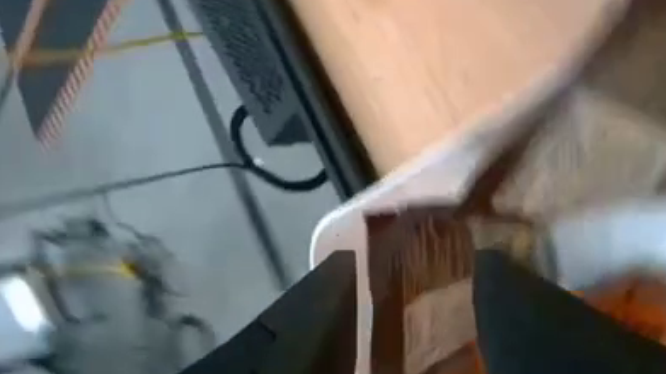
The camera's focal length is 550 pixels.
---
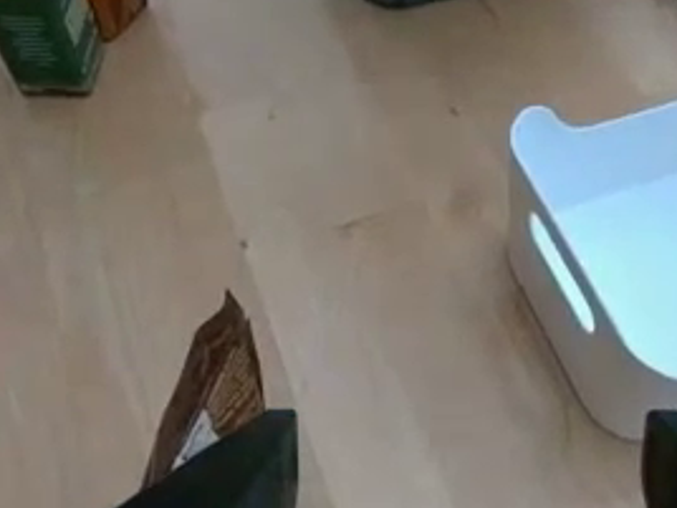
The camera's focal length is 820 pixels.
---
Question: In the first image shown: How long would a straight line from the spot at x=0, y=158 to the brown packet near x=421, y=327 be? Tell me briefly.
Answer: Just about 3.85 metres.

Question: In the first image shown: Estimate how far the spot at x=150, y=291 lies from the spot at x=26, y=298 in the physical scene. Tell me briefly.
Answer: 0.80 metres

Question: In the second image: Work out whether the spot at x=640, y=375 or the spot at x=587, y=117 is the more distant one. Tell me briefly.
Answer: My answer is the spot at x=587, y=117.

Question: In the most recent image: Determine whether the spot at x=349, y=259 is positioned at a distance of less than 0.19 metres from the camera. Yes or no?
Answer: no

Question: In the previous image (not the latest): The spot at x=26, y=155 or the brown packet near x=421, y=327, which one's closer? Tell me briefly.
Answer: Looks like the brown packet near x=421, y=327.

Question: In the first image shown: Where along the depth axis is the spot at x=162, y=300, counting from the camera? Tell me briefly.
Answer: Around 2.26 metres.

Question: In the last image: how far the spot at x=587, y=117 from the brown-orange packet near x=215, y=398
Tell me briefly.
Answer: Around 0.28 metres.

